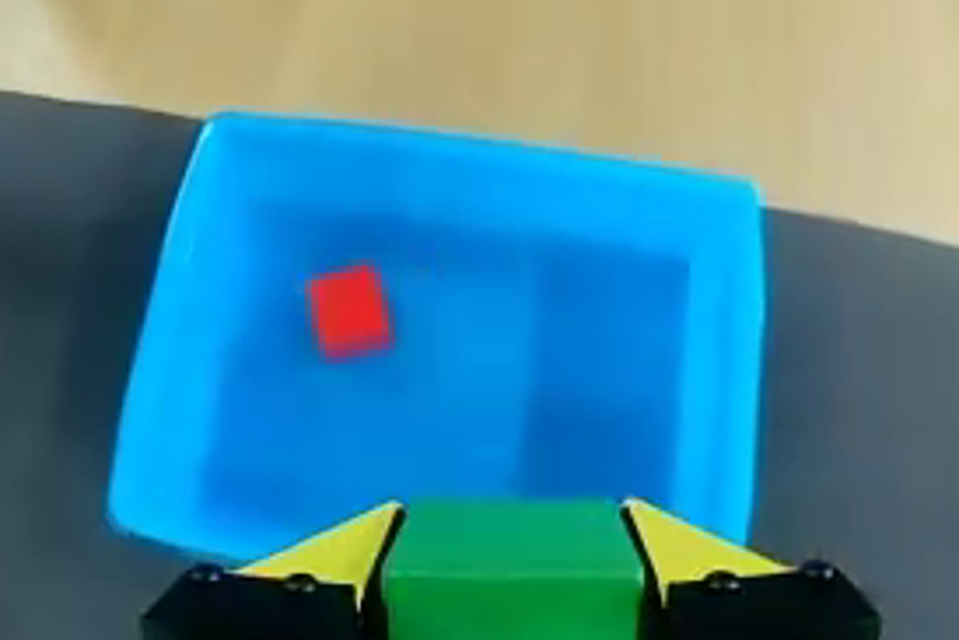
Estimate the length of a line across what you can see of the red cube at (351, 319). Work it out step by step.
Real size: about 3.4 cm
Edges: (344, 271), (356, 354)
Size in pixels = sqrt((356 - 344)^2 + (354 - 271)^2) = 84 px
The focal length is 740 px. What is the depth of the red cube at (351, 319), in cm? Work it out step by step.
Depth = focal length * real size / size in pixels = 740 * 3.4 / 84 = 30.0 cm
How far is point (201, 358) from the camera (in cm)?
28.3
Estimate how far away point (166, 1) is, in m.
1.244
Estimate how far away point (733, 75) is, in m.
1.236
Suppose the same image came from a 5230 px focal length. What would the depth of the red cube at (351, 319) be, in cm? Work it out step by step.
Depth = focal length * real size / size in pixels = 5230 * 3.4 / 84 = 211.7 cm
